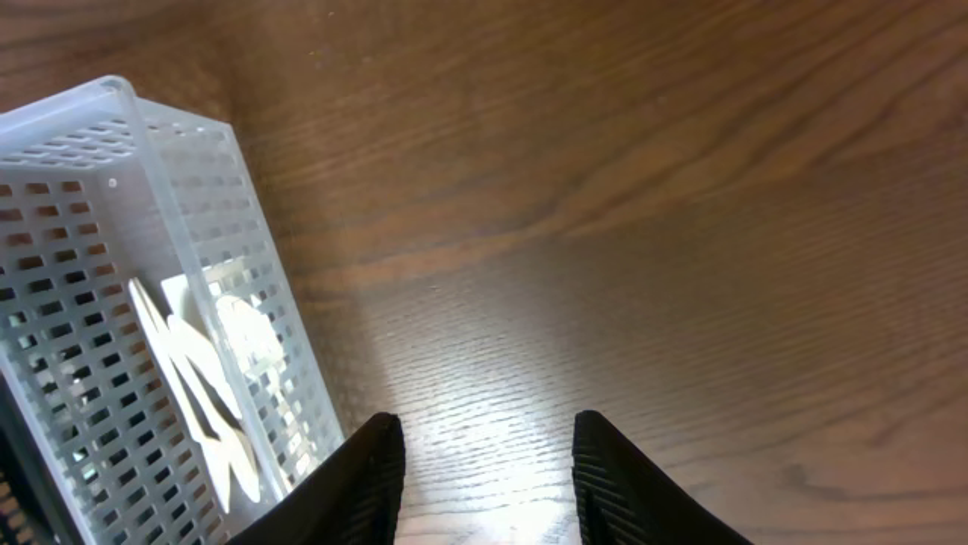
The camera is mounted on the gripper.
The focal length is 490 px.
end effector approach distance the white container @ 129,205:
22.9 centimetres
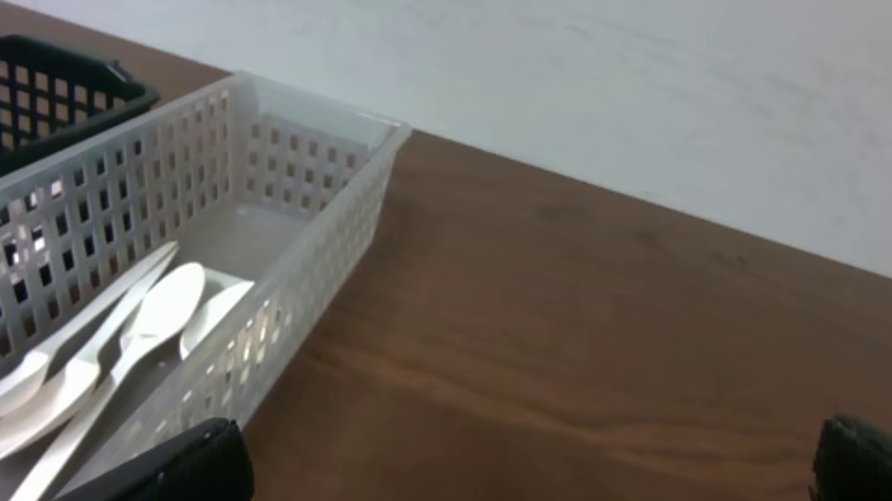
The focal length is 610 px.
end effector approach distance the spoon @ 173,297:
20.1 centimetres
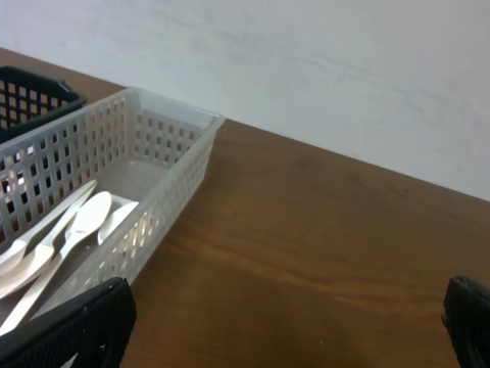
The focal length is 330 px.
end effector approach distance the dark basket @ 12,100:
30.4 centimetres
